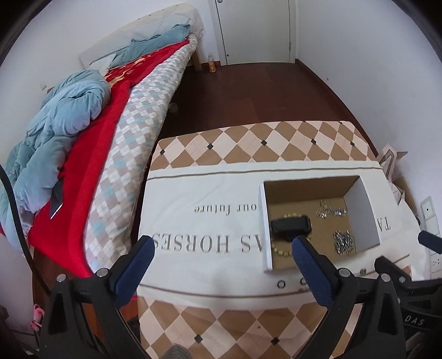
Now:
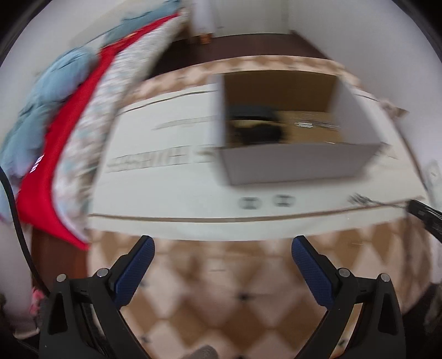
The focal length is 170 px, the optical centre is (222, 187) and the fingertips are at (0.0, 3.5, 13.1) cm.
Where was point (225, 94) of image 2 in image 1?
[265, 201]
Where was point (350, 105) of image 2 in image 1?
[361, 203]
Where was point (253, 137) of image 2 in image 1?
[286, 234]
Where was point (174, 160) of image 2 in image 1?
[218, 248]
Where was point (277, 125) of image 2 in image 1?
[306, 229]
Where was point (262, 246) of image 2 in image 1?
[291, 310]
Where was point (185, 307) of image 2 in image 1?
[230, 351]
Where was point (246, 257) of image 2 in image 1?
[277, 318]
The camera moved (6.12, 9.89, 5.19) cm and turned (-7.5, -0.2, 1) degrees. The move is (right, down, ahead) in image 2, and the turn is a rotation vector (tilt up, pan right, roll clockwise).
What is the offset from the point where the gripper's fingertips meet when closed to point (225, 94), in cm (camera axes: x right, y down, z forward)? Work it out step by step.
Match in image 1: (265, 201)
Lens distortion: too large to triangulate
Depth ≈ 20.1 cm
Right of the camera ≈ 0.5 cm
Down from the camera ≈ -12.4 cm
Offset = (right, down, depth) - fingertips = (0.5, -12.4, 20.1) - (0.0, 3.5, 13.1) = (0.5, -15.9, 7.0) cm
Between the fingers? no
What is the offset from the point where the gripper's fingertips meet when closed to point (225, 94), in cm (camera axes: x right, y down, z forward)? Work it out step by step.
Match in image 1: (265, 201)
Lens distortion: too large to triangulate
Depth ≈ 20.1 cm
Right of the camera ≈ 0.4 cm
Down from the camera ≈ -12.4 cm
Offset = (right, down, depth) - fingertips = (0.4, -12.4, 20.1) - (0.0, 3.5, 13.1) = (0.4, -15.9, 7.0) cm
Between the fingers? no
